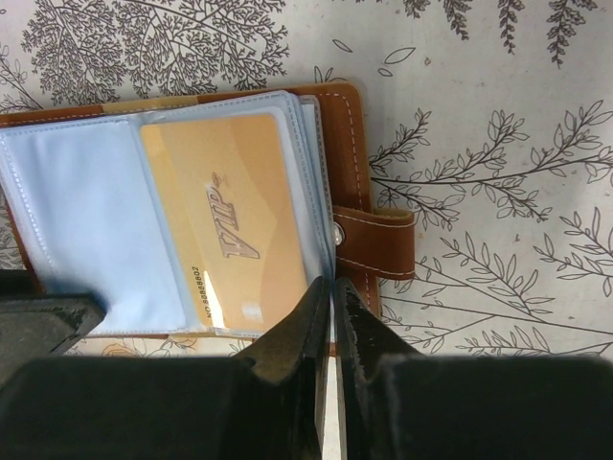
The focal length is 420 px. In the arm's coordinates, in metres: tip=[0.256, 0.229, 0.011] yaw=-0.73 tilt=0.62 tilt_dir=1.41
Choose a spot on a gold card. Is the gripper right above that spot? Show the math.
Gold card: pixel (213, 157)
Spot straight below the gripper: (339, 276)
Error right in the picture ≈ -0.036 m
Error up in the picture ≈ 0.045 m
Picture right, in the arm's axes = (cos(yaw), sin(yaw)) = (cos(-0.73), sin(-0.73)) = (0.745, -0.667)
Picture up, in the arm's axes = (-sin(yaw), cos(yaw)) = (0.667, 0.745)
Move = error right × picture right + error up × picture up = -0.036 × (0.745, -0.667) + 0.045 × (0.667, 0.745) = (0.003, 0.058) m
Target = tip + move = (0.256, 0.229) + (0.003, 0.058) = (0.259, 0.287) m
Distance to move = √(0.003² + 0.058²) = 0.058 m
Lined up (within 0.02 m)? 0.058 ≥ 0.02, so no
